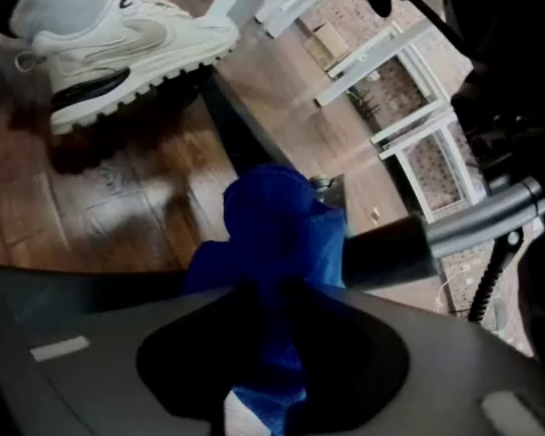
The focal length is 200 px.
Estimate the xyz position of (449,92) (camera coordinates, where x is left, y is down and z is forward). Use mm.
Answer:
(-1847, -1203, 1393)

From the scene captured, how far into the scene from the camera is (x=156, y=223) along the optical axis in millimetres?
234

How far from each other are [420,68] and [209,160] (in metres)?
1.92

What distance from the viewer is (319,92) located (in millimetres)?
1011

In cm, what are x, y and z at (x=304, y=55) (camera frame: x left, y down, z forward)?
(-24.2, -120.2, 118.8)

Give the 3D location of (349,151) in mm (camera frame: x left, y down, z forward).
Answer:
(-404, -338, 962)

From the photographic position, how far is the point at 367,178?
1005 mm

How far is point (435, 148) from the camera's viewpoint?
173.8cm

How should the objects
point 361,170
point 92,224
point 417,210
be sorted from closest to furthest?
point 92,224 → point 361,170 → point 417,210

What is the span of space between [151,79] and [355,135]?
1310 mm

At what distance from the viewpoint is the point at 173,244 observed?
0.24 m

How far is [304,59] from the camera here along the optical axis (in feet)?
3.73

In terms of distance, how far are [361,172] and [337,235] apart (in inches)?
38.49

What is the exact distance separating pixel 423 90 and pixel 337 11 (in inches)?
57.02

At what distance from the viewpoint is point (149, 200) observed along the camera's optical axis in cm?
23.4

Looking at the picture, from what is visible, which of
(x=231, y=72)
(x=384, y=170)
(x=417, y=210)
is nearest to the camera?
(x=231, y=72)

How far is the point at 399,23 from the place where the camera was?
1314 mm

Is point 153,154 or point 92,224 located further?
point 153,154

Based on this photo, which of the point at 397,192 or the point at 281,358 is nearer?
the point at 281,358

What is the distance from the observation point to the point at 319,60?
140.4 cm

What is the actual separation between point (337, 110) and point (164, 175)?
4.027ft

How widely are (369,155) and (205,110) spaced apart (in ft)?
4.16

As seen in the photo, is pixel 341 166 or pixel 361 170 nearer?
pixel 341 166
